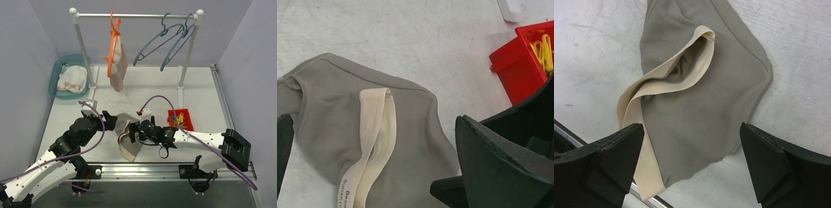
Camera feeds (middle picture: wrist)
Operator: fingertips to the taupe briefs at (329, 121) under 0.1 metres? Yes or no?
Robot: no
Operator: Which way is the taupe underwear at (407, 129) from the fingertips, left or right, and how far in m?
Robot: right 0.030 metres
